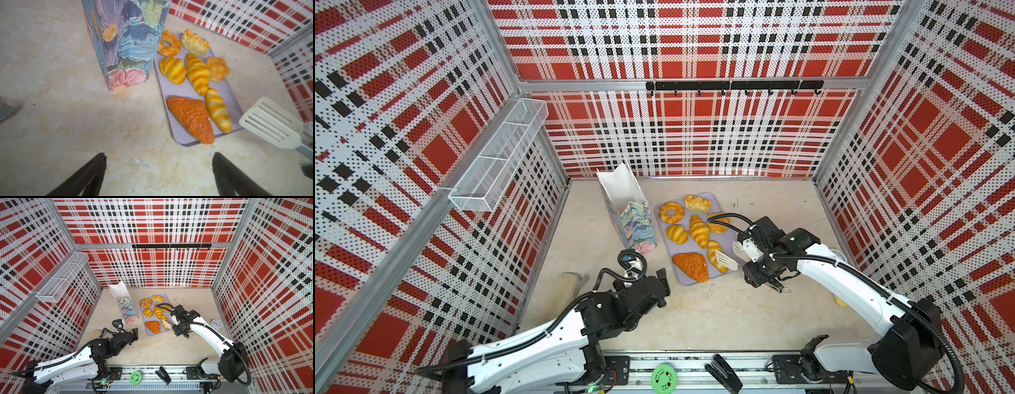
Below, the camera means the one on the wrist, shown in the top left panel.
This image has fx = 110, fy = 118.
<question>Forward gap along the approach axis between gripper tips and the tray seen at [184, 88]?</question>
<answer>10.3 in</answer>
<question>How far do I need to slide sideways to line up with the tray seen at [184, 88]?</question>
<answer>3.4 in right</answer>
